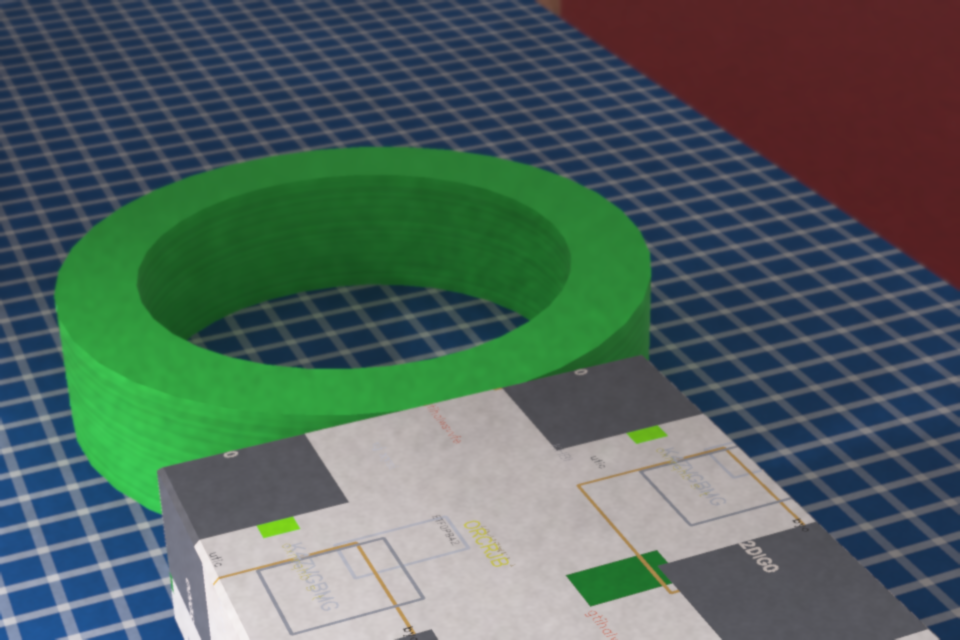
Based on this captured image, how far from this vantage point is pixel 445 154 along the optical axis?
357 mm

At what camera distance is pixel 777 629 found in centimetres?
21.7

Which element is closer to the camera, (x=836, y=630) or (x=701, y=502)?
(x=836, y=630)

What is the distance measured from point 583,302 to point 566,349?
0.016m

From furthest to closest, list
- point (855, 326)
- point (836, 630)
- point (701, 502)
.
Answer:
point (855, 326) → point (701, 502) → point (836, 630)

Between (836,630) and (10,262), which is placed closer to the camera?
(836,630)

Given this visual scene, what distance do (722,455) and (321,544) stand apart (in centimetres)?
5.8

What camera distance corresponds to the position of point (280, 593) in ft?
0.740

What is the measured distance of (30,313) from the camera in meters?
0.353

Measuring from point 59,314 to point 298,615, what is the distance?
3.92 inches

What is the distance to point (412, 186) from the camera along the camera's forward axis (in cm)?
34.9

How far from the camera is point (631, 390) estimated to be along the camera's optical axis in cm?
26.8

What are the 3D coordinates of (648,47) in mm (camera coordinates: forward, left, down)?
(2245, -211, -341)

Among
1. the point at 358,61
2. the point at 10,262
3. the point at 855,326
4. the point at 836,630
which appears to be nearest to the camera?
the point at 836,630

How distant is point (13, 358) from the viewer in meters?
0.337

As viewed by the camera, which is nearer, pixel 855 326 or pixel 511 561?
pixel 511 561

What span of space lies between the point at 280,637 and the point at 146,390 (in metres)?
0.073

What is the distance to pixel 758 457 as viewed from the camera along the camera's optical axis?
302 millimetres

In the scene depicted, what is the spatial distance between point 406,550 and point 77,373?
87mm

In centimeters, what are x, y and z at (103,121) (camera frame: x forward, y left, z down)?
(44.1, 9.2, -4.9)

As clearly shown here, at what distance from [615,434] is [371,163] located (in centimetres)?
11.5

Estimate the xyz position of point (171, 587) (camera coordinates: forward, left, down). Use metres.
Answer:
(0.262, 0.045, 0.039)

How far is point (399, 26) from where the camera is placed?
499mm
